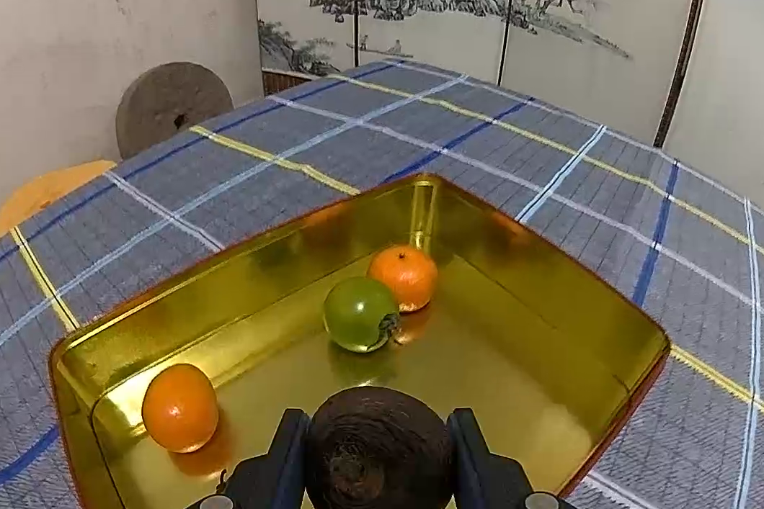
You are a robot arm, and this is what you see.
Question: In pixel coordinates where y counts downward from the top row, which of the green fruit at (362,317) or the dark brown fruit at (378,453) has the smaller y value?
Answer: the green fruit

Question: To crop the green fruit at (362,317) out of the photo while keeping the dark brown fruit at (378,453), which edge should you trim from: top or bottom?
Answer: top

